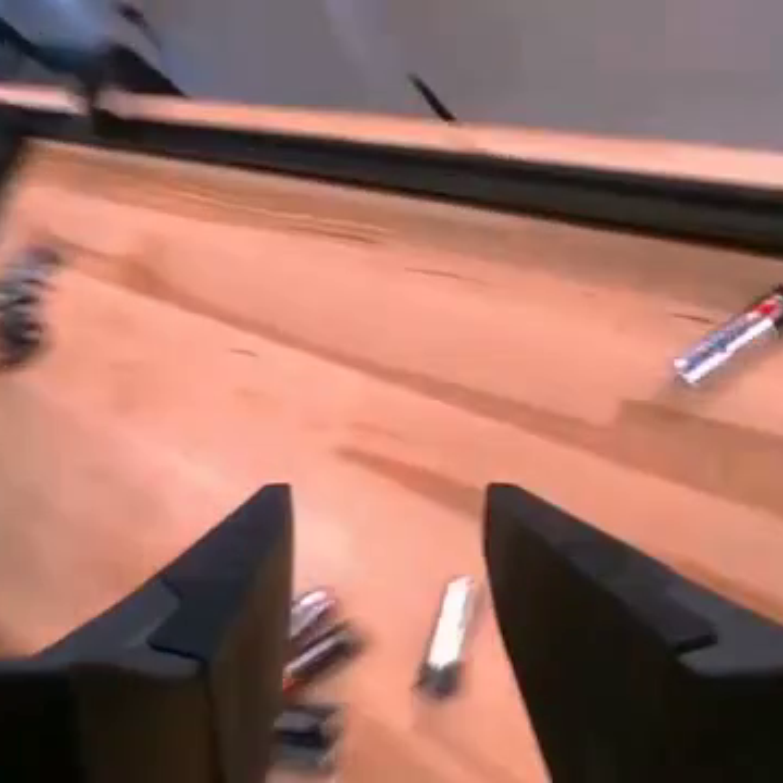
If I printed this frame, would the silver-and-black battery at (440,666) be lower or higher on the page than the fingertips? In the frame, the silver-and-black battery at (440,666) appears lower than the fingertips.
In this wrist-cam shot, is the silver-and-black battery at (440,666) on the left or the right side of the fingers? Should be right.
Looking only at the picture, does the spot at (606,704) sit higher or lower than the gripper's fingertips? In the picture, the spot at (606,704) appears lower than the gripper's fingertips.
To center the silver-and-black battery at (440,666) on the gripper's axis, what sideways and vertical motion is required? Move the gripper 35 mm to the right and 155 mm down.
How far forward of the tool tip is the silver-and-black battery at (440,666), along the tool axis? The silver-and-black battery at (440,666): 138 mm.
